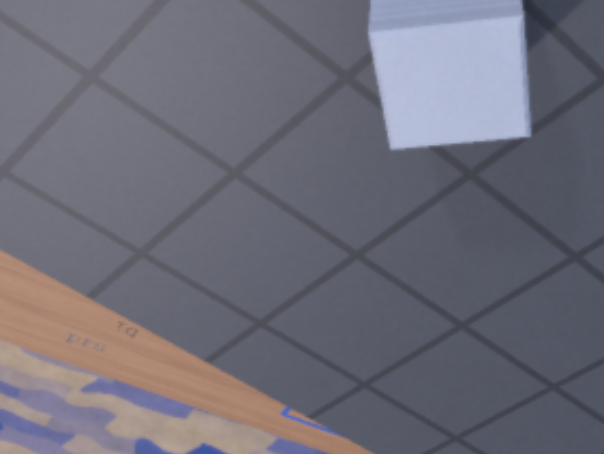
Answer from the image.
Which is farther out, the cube @ <450, 48> or the spot at pixel <294, 88>? Reply in plain English.
=> The spot at pixel <294, 88>, it's more distant.
From where the camera is, is the spot at pixel <7, 446> the more distant one compared to the spot at pixel <356, 294>? (Y/N)
=> Y
I want to know how far the spot at pixel <457, 178> is from the camera. Reply in plain English.
=> Maybe 23.5 cm.
If I'm looking through this camera, how far away is the spot at pixel <515, 382>? Reply in plain English.
=> Somewhere near 29.5 cm.
